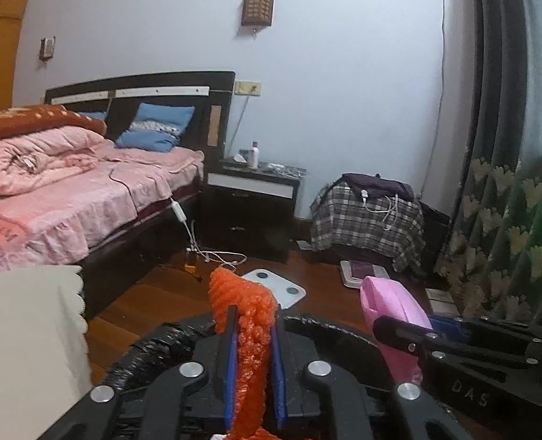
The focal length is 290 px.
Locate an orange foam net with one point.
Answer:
[251,342]

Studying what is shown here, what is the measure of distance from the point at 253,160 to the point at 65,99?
1887mm

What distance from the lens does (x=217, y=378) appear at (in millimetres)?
74

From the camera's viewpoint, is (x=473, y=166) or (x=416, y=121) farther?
(x=416, y=121)

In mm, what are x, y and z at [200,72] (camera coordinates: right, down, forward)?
(-440, -959, 1667)

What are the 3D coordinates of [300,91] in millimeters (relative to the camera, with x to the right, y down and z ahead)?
(182, -772, 1623)

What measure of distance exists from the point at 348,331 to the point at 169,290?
1027 millimetres

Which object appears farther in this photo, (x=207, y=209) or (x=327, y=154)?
(x=327, y=154)

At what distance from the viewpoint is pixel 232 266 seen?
1.446 meters

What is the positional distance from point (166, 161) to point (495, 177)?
1.625m

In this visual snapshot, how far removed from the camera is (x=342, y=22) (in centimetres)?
144.7

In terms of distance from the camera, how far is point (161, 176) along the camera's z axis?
1313 millimetres

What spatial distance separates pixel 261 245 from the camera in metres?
1.552

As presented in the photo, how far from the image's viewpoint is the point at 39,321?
26.2 cm

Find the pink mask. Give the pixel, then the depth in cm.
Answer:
[393,309], 17.6 cm

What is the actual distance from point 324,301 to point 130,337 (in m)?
0.831

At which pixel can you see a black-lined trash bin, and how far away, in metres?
(158, 347), 0.239 metres

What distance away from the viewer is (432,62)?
140.0 cm

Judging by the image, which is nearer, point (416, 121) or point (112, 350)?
point (112, 350)

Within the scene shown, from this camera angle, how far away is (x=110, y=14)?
166.2 cm
